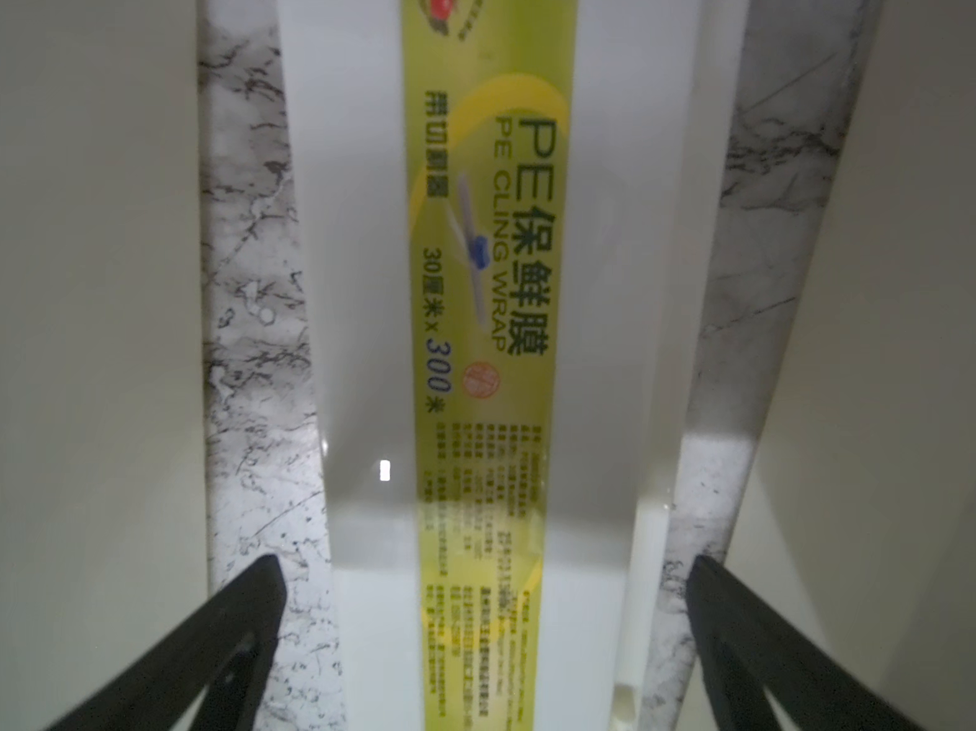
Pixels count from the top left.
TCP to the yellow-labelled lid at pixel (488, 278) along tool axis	0.8 in.
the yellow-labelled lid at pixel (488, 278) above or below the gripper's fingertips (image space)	Above.
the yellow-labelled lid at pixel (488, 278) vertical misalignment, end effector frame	Up 2.4 in.
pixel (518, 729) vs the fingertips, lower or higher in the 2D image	Lower.
